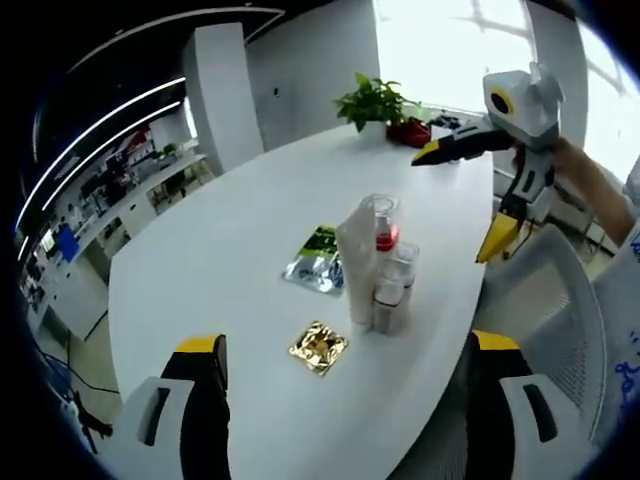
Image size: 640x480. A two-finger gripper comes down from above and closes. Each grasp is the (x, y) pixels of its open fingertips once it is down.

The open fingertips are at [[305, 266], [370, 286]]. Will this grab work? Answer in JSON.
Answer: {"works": false, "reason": "misses"}

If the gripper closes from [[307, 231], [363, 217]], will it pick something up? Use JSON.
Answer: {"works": false, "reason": "finger_hits_object"}

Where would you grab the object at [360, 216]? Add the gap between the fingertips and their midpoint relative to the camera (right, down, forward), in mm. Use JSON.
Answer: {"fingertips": [[327, 237], [401, 236]], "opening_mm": 67, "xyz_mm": [22, -8, 188]}

